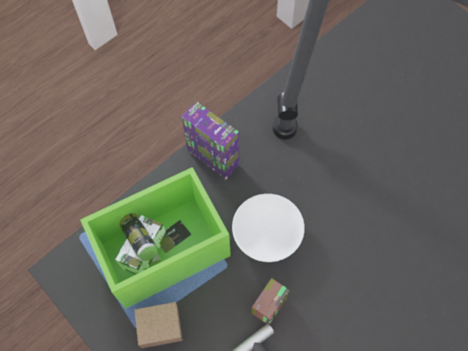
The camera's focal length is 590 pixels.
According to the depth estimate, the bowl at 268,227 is 158 cm from the camera.
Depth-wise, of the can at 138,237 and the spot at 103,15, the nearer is the can at 138,237.
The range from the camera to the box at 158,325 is 144 cm.
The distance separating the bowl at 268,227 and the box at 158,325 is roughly 38 cm.
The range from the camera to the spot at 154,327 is 143 cm.
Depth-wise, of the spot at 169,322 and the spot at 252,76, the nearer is the spot at 169,322.
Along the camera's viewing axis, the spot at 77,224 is 247 cm out.
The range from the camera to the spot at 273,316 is 147 cm.
